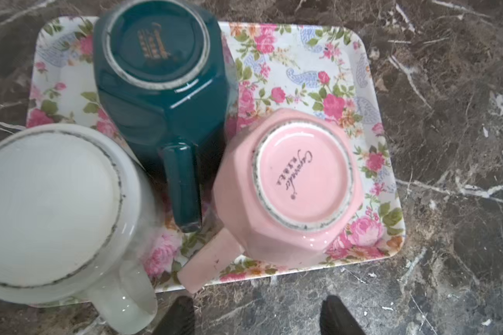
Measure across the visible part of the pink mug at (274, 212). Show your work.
Physical size ≈ 6.2 cm
Opposite edges: (212, 188), (335, 236)
Apparent size = √((335 − 212)² + (236 − 188)²) = 132 px
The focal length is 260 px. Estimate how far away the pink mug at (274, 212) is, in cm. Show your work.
Distance = focal length × physical size ÷ apparent size = 260 × 6.2 ÷ 132 = 12.2 cm
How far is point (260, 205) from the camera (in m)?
0.110
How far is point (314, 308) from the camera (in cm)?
21.2
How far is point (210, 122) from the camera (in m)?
0.139
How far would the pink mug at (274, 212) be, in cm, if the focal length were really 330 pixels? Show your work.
Distance = focal length × physical size ÷ apparent size = 330 × 6.2 ÷ 132 = 15.5 cm
